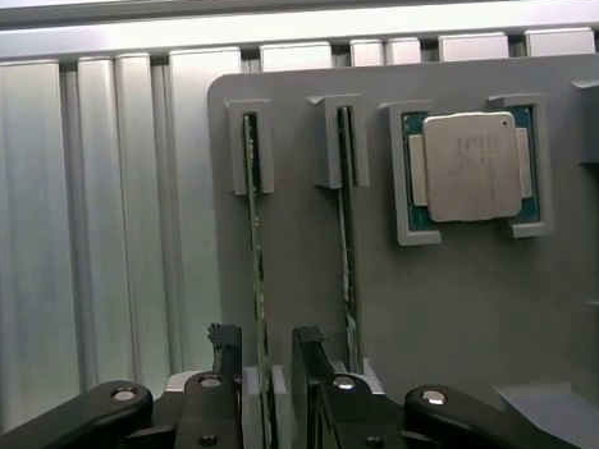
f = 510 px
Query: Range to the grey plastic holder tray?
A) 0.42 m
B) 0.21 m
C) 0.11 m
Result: B
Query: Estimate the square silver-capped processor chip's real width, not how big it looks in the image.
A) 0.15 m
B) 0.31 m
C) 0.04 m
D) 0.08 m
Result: C
